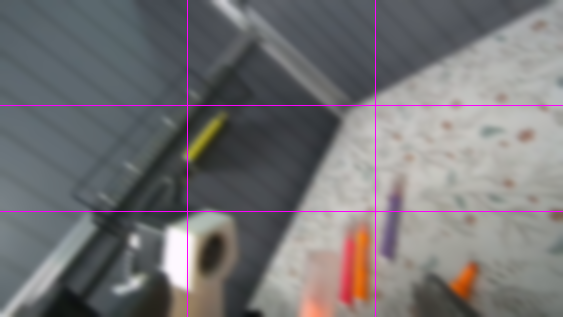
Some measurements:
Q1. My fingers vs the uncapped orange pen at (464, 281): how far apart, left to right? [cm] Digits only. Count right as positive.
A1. 15.9

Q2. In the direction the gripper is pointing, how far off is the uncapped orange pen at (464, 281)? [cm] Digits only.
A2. 11.7

